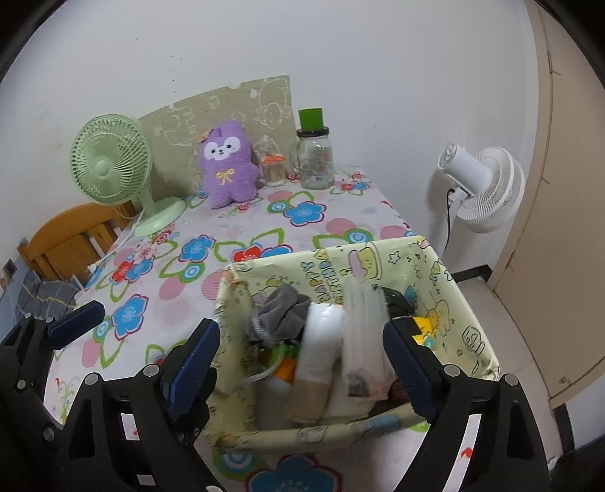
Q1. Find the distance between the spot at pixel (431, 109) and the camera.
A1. Around 52.4 cm

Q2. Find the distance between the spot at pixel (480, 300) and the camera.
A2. Around 101.5 cm

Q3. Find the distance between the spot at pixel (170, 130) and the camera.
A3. Around 49.8 cm

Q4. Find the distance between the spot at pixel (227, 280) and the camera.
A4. Around 19.7 cm

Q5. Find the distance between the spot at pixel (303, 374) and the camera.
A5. Around 16.1 cm

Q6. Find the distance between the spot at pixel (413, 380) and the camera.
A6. Around 7.3 cm

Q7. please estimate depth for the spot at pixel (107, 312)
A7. Around 31.0 cm

